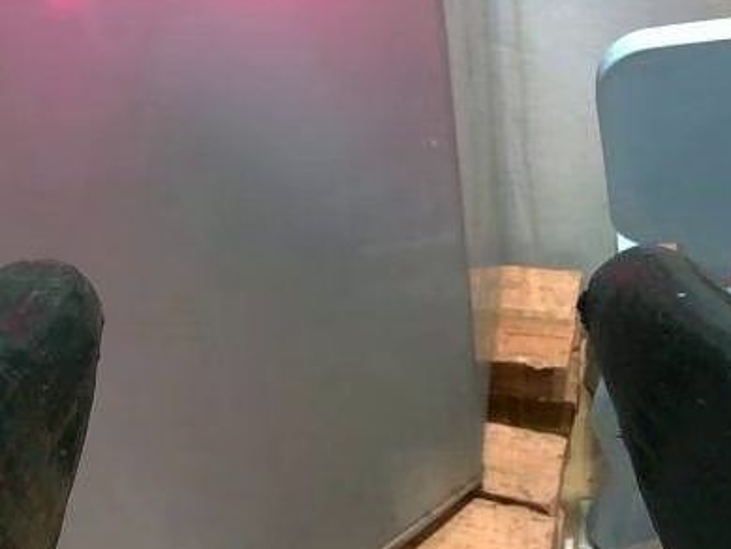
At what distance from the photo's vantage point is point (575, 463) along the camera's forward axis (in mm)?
807

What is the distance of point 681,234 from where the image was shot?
1.956 feet

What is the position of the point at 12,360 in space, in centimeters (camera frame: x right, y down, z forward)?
(-3.4, 0.8, 7.0)

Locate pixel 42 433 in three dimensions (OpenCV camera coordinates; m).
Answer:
(-0.032, 0.016, 0.073)

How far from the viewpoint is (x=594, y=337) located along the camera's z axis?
106 mm

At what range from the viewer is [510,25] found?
86.7 centimetres

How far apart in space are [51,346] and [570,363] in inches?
31.24

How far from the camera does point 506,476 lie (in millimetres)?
769

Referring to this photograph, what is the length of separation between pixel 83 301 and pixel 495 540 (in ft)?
2.327

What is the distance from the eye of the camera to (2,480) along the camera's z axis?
66 millimetres

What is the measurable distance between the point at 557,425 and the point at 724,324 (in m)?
0.779

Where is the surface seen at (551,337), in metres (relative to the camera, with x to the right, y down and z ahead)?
(0.202, 0.068, 0.858)

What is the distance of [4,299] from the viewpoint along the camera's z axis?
0.079m

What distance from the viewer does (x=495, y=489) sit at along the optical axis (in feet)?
2.483

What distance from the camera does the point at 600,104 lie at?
0.535 metres
